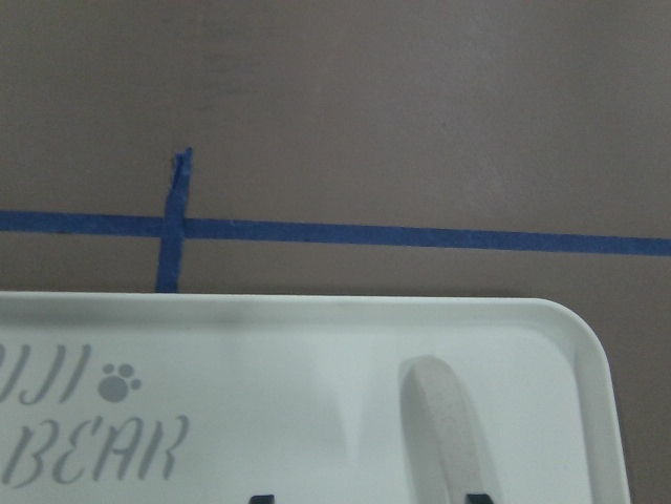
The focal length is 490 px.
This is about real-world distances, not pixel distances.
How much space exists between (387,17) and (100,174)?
0.177 metres

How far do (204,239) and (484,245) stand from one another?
13.5cm

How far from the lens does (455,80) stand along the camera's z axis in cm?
27.0

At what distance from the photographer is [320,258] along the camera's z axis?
22.8 centimetres

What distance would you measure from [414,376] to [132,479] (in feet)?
0.397

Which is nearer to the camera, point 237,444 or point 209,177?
point 237,444

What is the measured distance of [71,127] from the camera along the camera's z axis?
228 mm

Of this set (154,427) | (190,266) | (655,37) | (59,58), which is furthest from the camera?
(655,37)

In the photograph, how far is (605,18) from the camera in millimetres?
304

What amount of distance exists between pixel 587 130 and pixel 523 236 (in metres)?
0.081

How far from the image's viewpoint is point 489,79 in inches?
10.80

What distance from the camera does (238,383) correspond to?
20.3 cm

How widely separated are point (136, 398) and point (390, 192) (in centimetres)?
14.7

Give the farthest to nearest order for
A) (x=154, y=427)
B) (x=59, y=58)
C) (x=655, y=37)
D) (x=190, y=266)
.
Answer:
1. (x=655, y=37)
2. (x=59, y=58)
3. (x=190, y=266)
4. (x=154, y=427)

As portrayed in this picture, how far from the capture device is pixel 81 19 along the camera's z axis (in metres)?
0.246

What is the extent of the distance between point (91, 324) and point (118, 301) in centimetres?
1.6

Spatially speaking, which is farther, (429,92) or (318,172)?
(429,92)

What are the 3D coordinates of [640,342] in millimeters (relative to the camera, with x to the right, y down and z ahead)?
(151, 44, 241)

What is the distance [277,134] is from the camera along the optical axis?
0.244 m

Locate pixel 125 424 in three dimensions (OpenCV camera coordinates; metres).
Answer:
(-0.083, 0.067, 0.192)

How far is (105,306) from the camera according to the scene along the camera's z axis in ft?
0.655

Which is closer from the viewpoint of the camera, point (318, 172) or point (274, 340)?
point (274, 340)

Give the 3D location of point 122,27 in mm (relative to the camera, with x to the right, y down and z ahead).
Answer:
(-109, -116, 248)
